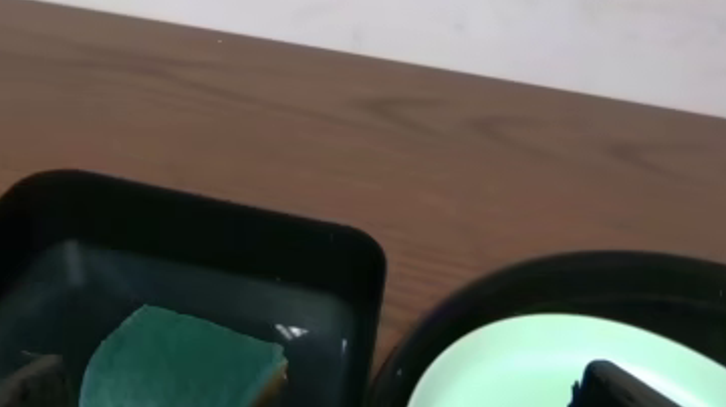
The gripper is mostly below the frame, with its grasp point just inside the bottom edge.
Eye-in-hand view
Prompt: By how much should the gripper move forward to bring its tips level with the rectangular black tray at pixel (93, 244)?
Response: 22.2 cm ahead.

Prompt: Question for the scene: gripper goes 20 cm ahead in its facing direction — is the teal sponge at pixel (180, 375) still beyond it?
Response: nope

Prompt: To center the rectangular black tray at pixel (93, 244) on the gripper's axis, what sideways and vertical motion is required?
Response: Go 12.3 cm left and 12.0 cm down.

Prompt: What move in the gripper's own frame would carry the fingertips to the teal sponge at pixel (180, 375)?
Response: You'd move 5.5 cm left, 11.1 cm down and 11.8 cm forward.

